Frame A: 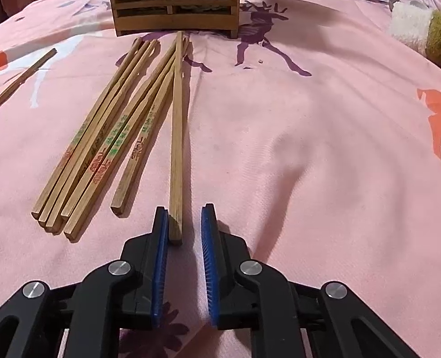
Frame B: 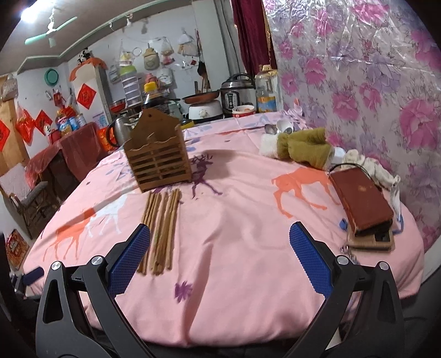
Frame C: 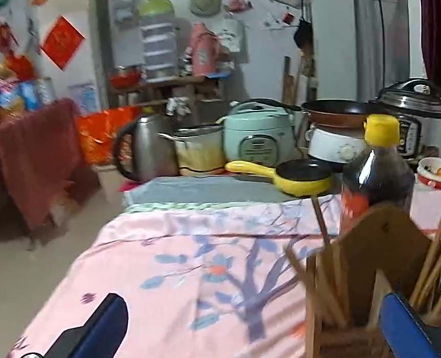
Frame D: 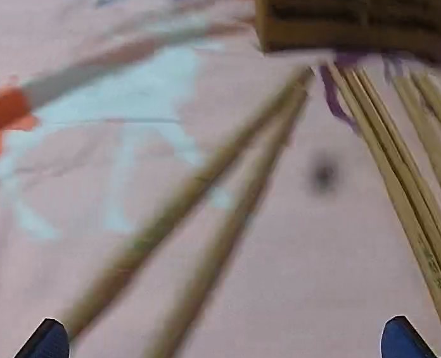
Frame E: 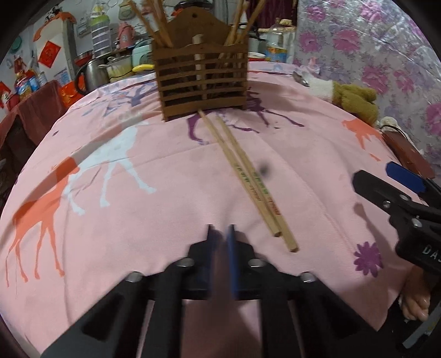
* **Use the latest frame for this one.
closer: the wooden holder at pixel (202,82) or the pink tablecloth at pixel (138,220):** The pink tablecloth
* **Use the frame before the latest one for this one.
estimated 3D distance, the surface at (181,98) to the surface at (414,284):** 6 inches
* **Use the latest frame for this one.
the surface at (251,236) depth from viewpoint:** 5 inches
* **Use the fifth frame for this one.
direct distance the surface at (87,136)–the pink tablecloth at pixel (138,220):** 9 inches
